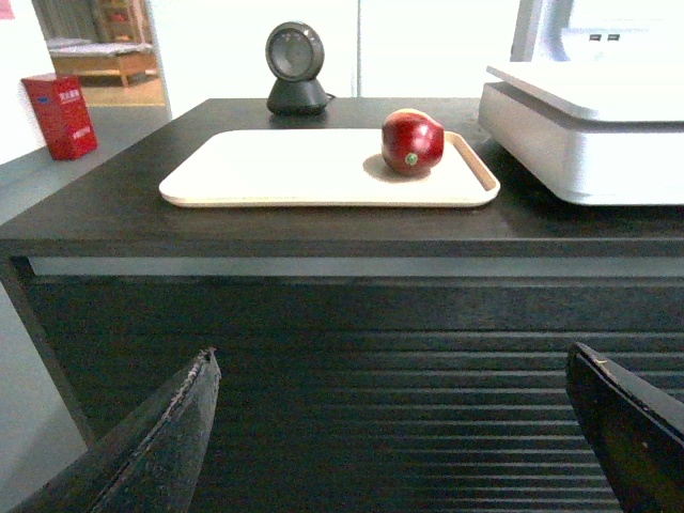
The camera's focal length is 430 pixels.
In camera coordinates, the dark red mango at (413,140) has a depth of 401 millimetres.
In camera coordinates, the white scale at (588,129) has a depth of 310 millimetres.
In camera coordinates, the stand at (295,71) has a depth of 676 millimetres.
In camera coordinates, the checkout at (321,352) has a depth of 364 millimetres.
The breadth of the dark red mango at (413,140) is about 60 millimetres.
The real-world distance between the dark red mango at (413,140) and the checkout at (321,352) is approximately 211 millimetres.
